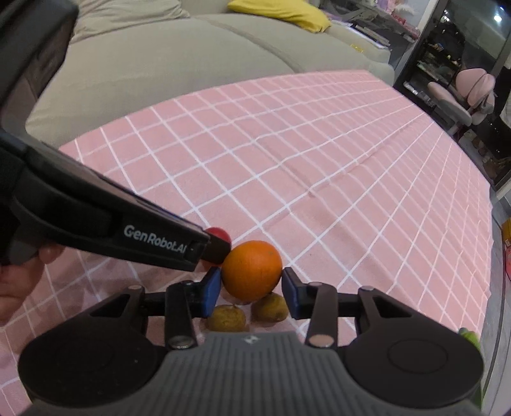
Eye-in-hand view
Q: check: width of the orange near (252, 268) < 6 centimeters?
A: yes
Q: depth of the yellow-green round fruit near (227, 318)
Round it.
A: 14 centimeters
Q: The yellow cushion near (297, 12) or the orange near (252, 268): which one is farther away from the camera?
A: the yellow cushion
